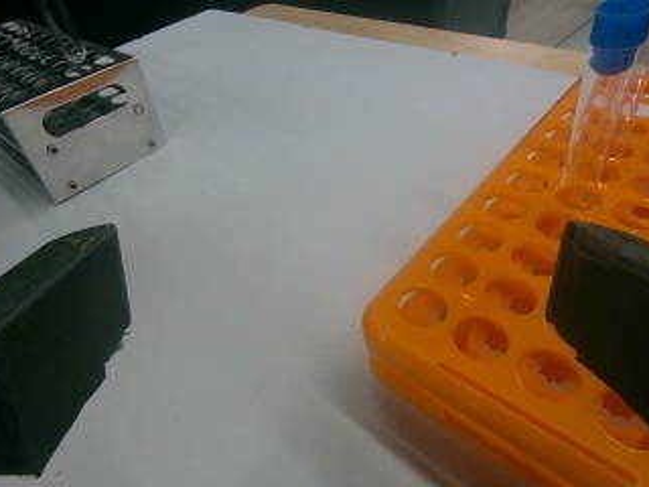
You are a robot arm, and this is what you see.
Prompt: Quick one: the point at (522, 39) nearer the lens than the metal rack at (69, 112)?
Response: no

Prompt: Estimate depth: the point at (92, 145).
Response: 32.0 cm, roughly.

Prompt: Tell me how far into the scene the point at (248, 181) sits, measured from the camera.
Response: Roughly 31.5 cm.

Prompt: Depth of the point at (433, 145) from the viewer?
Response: 32.4 cm, roughly.

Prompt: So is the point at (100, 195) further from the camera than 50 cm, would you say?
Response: no

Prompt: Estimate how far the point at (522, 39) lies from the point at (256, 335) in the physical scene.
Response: Looks like 234.6 cm.

